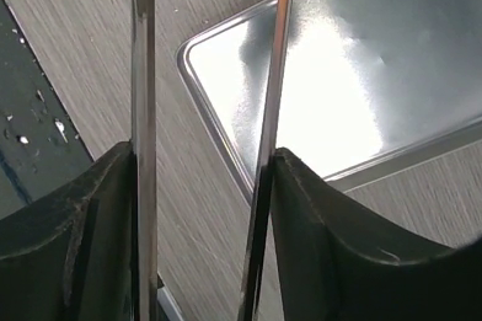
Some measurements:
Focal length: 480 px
Seen from the wrist camera, the tray at (428,44) is offset from the fingertips by 12.1 centimetres to the right.
The axial distance from the jaws to the tray at (428,44) is 11.0 centimetres.
